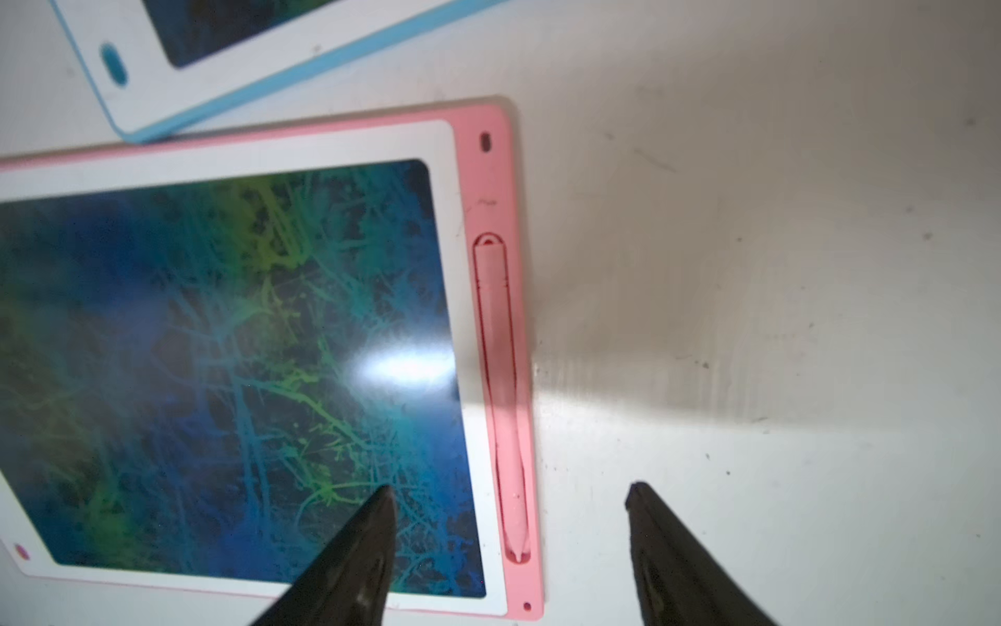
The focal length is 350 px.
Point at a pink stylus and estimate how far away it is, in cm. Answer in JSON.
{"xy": [488, 249], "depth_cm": 10.7}
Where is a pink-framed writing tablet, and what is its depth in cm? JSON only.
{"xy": [262, 294], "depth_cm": 11.8}
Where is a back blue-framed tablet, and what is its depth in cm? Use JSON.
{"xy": [179, 59], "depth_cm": 9.9}
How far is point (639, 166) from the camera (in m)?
0.098
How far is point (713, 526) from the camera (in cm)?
12.9
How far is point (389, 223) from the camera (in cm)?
10.8
